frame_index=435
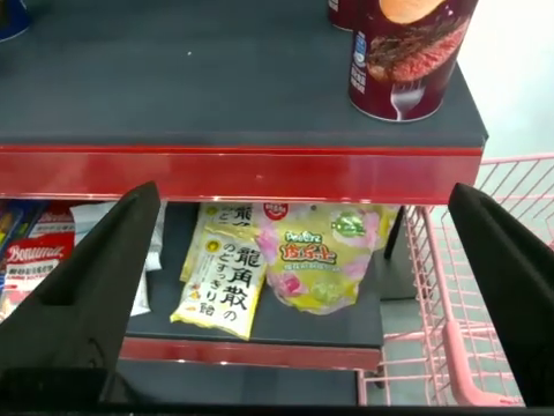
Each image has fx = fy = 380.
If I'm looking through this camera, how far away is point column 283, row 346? 58.4 centimeters from the camera.
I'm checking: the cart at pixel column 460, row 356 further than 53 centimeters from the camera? no
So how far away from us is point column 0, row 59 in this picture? 34.4 centimeters.
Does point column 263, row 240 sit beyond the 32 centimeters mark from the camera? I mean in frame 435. yes
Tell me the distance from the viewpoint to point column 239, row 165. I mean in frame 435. Somewhere near 25.6 centimeters.
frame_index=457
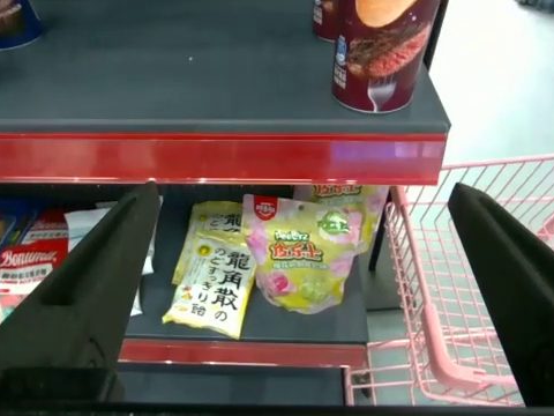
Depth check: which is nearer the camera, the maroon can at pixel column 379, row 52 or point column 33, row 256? Pretty sure it's the maroon can at pixel column 379, row 52.
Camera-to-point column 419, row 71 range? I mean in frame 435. Depth: 22.4 centimeters.
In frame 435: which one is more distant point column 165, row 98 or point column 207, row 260 Looks like point column 207, row 260.
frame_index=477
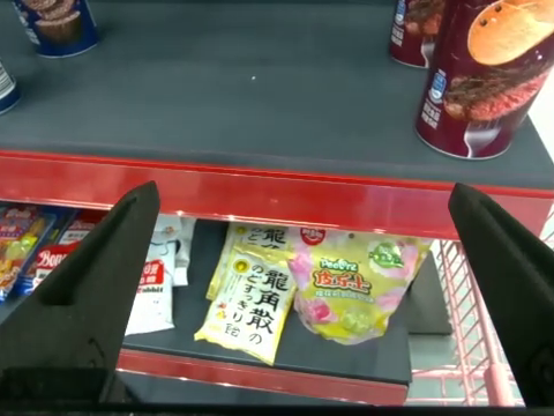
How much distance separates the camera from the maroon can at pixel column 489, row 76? 21.5 centimeters from the camera.
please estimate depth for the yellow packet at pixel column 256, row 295 About 62.3 centimeters.
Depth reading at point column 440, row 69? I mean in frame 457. It's roughly 216.2 centimeters from the lens.
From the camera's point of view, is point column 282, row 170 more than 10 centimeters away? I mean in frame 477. yes
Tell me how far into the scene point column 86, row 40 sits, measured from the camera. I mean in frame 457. 40.4 centimeters, roughly.
